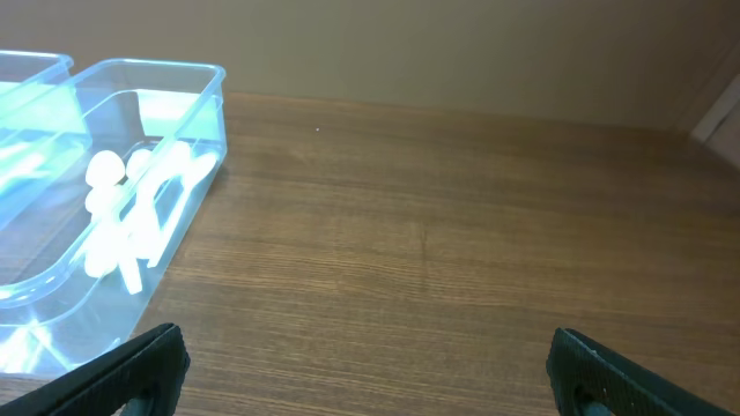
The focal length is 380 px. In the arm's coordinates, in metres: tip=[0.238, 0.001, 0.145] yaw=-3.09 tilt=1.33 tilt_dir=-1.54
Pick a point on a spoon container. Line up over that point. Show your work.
Spoon container: at (198, 127)
Going straight down, the gripper lands: below the picture
Error right in the picture ≈ -0.149 m
Error up in the picture ≈ 0.259 m
Picture right, in the arm's axes = (cos(yaw), sin(yaw)) = (cos(-3.09), sin(-3.09)) = (-0.999, -0.052)
Picture up, in the arm's axes = (-sin(yaw), cos(yaw)) = (0.052, -0.999)
Move = error right × picture right + error up × picture up = -0.149 × (-0.999, -0.052) + 0.259 × (0.052, -0.999) = (0.162, -0.251) m
Target = tip + move = (0.238, 0.001) + (0.162, -0.251) = (0.400, -0.250) m
Distance to move = √(0.162² + (-0.251)²) = 0.299 m
Lined up before the move (within 0.02 m)? 0.299 ≥ 0.02, so no
